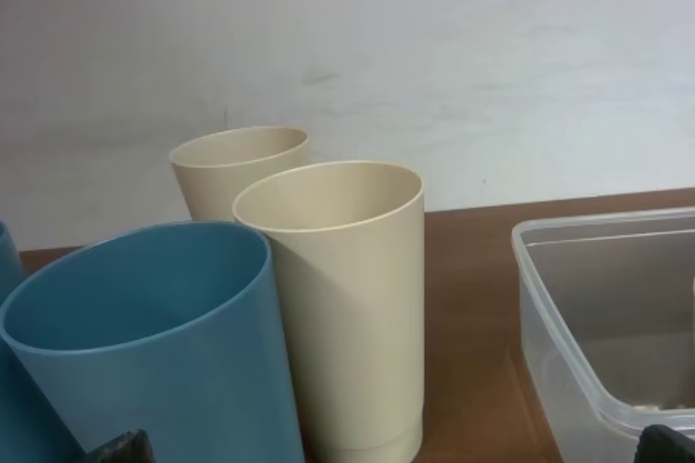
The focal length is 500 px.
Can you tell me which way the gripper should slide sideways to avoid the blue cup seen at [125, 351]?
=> right
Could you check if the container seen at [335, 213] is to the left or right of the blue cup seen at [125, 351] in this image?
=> right
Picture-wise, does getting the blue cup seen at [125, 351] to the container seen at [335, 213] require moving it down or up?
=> up
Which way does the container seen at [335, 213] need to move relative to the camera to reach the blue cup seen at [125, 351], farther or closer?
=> closer
